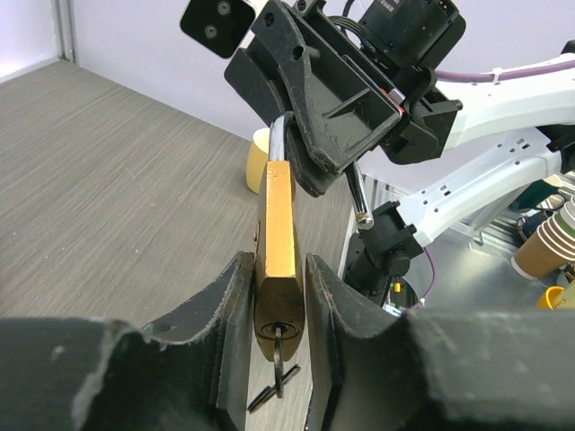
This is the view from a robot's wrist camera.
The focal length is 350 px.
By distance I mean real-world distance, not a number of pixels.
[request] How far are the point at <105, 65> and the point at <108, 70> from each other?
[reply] 12 mm
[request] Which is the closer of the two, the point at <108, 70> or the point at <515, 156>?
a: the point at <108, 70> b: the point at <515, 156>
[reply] b
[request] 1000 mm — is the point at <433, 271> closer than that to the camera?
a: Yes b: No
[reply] a
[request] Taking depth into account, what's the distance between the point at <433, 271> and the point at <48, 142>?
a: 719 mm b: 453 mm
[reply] a
